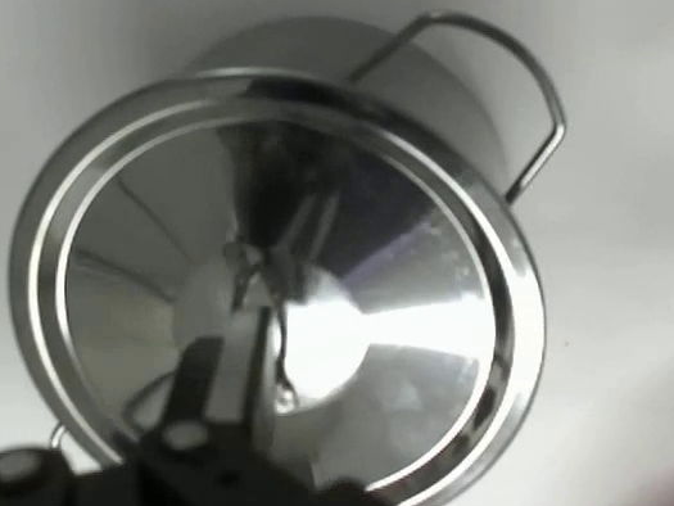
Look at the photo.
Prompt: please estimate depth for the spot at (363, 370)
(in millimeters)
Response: 166 mm

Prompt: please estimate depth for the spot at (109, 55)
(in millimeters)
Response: 227 mm

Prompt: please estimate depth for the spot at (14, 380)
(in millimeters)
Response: 278 mm

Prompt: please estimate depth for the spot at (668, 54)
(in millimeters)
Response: 209 mm

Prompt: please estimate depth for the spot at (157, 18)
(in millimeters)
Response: 221 mm

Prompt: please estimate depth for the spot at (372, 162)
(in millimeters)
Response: 153 mm

